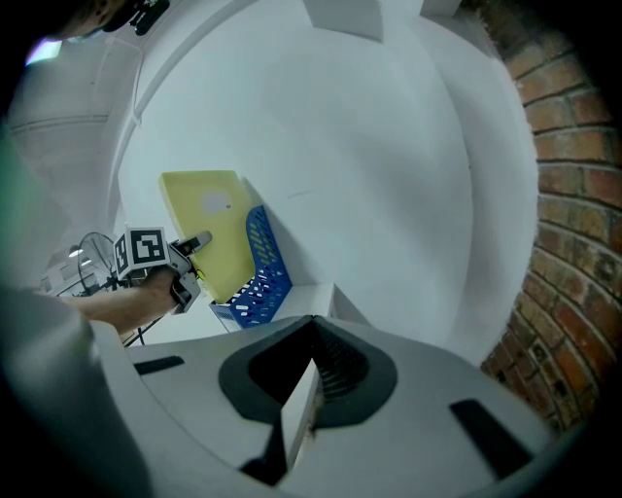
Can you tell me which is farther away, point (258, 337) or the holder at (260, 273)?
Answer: the holder at (260, 273)
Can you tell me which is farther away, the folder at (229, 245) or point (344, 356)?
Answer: the folder at (229, 245)
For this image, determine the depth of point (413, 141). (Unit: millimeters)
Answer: 280 millimeters
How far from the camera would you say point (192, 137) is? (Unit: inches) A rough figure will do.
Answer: 16 inches
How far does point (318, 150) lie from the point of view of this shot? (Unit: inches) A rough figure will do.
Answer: 14 inches
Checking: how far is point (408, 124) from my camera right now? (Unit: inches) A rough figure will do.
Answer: 10 inches
